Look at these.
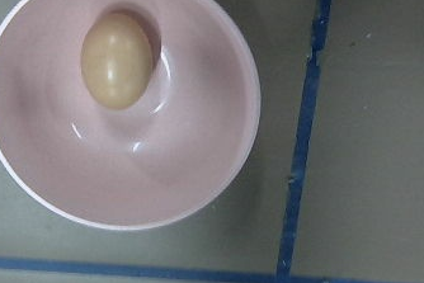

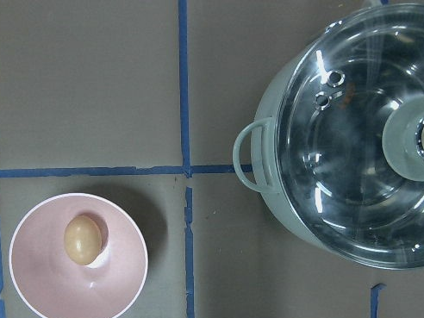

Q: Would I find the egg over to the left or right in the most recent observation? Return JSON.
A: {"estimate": "left"}
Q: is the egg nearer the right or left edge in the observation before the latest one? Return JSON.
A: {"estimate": "left"}
